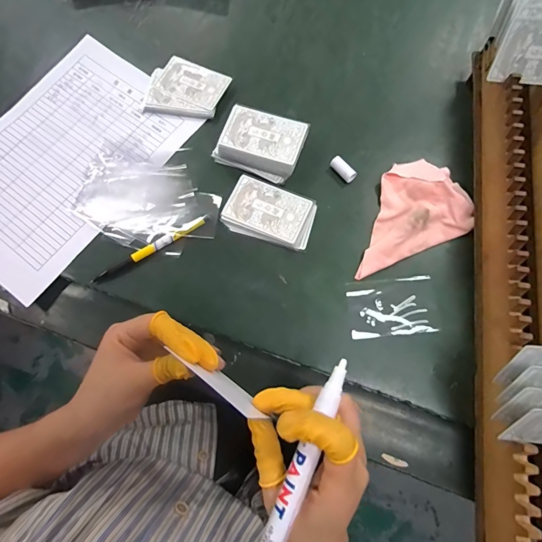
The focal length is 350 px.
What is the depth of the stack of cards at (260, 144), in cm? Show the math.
Opposite edges: (223, 128), (299, 156)
Real size ≈ 9.1 cm
Size in pixels = √((299 − 223)² + (156 − 128)²) = 81 px
Depth = focal length × real size ÷ size in pixels = 350 × 9.1 ÷ 81 = 39.3 cm
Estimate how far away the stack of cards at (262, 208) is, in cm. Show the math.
Opposite edges: (227, 200), (310, 232)
Real size ≈ 9.7 cm
Size in pixels = √((310 − 227)² + (232 − 200)²) = 89 px
Depth = focal length × real size ÷ size in pixels = 350 × 9.7 ÷ 89 = 38.1 cm
